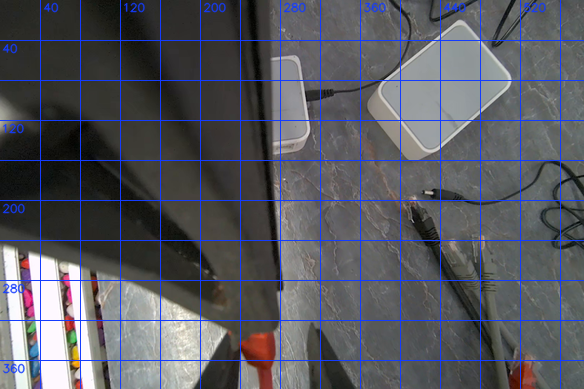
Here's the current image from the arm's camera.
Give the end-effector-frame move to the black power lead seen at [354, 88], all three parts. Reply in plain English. Seen from the gripper's frame, the fingertips reach the black power lead seen at [354, 88] by moving 7.5cm to the right, 7.8cm up and 17.3cm forward.
